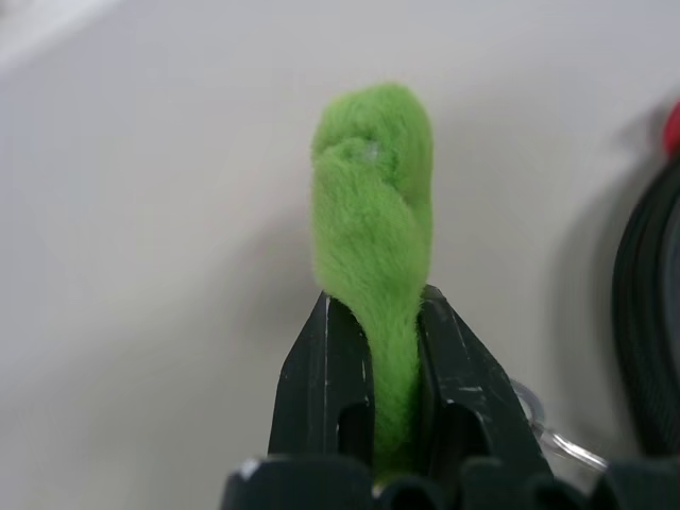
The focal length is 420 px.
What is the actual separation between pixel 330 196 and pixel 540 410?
84 mm

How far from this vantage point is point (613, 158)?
136mm

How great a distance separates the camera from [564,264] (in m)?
0.13

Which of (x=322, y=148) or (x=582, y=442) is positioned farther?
(x=582, y=442)

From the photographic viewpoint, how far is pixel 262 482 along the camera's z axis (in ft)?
0.16

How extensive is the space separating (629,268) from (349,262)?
9.5 cm

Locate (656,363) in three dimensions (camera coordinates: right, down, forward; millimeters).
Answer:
(84, 28, 108)

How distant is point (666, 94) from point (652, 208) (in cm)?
4.8

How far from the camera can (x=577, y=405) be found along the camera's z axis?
109 mm

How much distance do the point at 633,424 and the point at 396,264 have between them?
85mm

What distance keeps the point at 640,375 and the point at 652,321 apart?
0.01 m

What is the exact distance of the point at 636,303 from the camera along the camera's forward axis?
11.5 centimetres

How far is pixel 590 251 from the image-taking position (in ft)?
0.41

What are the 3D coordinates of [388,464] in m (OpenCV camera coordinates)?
(0.009, 0.034, 0.069)

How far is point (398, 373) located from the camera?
6.8cm

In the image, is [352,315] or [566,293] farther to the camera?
[566,293]

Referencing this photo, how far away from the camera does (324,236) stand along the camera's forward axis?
0.07 metres

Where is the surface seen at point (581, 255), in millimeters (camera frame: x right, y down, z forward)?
(74, -1, 125)

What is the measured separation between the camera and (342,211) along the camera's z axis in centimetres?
7.3
